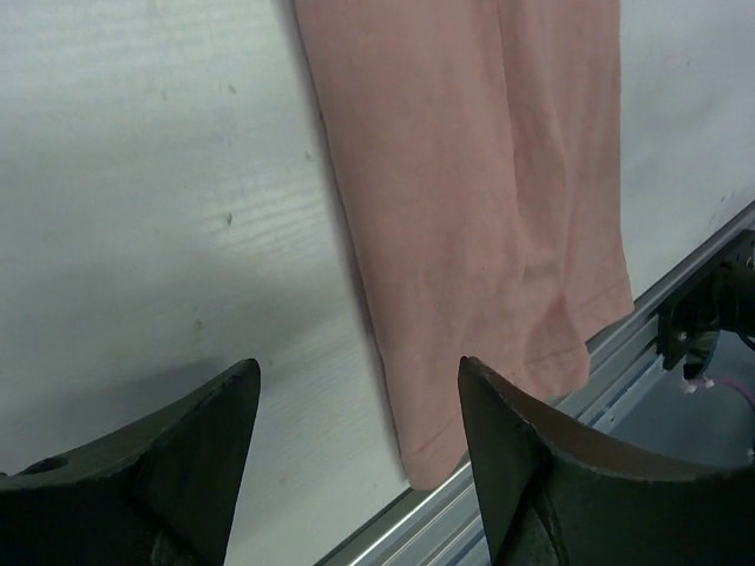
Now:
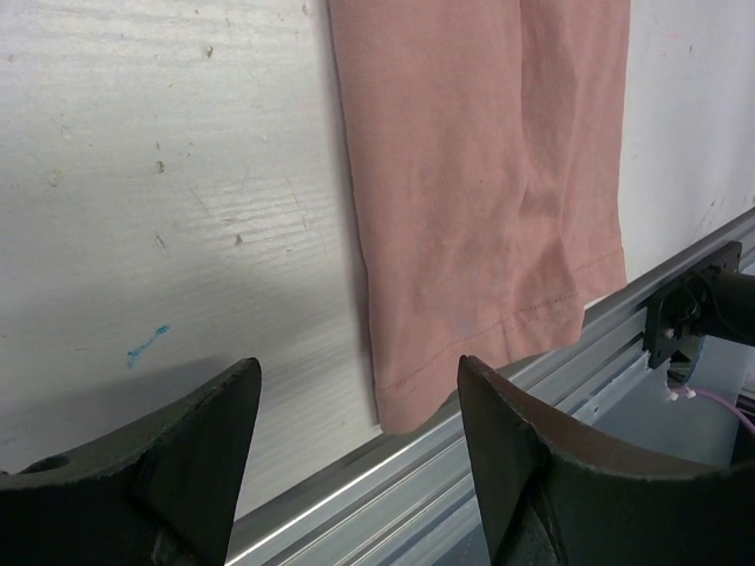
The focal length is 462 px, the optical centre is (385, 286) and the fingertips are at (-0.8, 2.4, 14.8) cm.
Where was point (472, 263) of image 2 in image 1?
[480, 334]
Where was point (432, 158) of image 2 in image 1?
[435, 259]
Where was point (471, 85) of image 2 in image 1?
[466, 190]
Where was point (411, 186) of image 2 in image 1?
[418, 287]
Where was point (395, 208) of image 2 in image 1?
[406, 308]
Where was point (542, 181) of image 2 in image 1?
[541, 254]
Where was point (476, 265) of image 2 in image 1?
[484, 335]
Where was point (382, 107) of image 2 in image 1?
[386, 230]
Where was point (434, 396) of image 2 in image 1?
[453, 455]
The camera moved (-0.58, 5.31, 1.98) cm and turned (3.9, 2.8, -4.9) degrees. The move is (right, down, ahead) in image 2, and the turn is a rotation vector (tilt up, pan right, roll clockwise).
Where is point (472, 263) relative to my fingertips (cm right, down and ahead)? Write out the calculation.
Same point in image 1: (480, 334)
Lens distortion: small
Corrected for the turn = (480, 334) rotated by (-3.9, -2.8, 4.9) degrees = (452, 373)
Disparity in y = 373 - 263 = 110 px
Pixels from centre = 373 - 286 = 87 px
Depth = (focal length · move down - pixels from centre · move ahead) / disparity = (462 · 5.31 - 87 · 1.98) / 110 = (2453.22 - 172.26) / 110 = 2280.96 / 110 = 20.7 cm
Right of the camera = (x - centre x) · depth / focal length = (472 - 385) · 20.7 / 462 = 3.9 cm
Down from the camera = (y - centre y) · depth / focal length = (263 - 286) · 20.7 / 462 = -1.0 cm
From the fingertips = (right, down, depth) - fingertips = (3.9, -1.0, 20.7) - (-0.8, 2.4, 14.8) = (4.7, -3.4, 5.9) cm
Would the fingertips close on that exact spot? no
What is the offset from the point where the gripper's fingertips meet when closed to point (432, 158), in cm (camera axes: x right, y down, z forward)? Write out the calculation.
Same point in image 1: (435, 259)
Lens distortion: small
Corrected for the turn = (435, 259) rotated by (-3.9, -2.8, 4.9) degrees = (413, 294)
Disparity in y = 294 - 158 = 136 px
Pixels from centre = 294 - 286 = 8 px
Depth = (focal length · move down - pixels from centre · move ahead) / disparity = (462 · 5.31 - 8 · 1.98) / 136 = (2453.22 - 15.84) / 136 = 2437.38 / 136 = 17.9 cm
Right of the camera = (x - centre x) · depth / focal length = (432 - 385) · 17.9 / 462 = 1.8 cm
Down from the camera = (y - centre y) · depth / focal length = (158 - 286) · 17.9 / 462 = -5.0 cm
From the fingertips = (right, down, depth) - fingertips = (1.8, -5.0, 17.9) - (-0.8, 2.4, 14.8) = (2.6, -7.4, 3.1) cm
Would the fingertips close on that exact spot? no
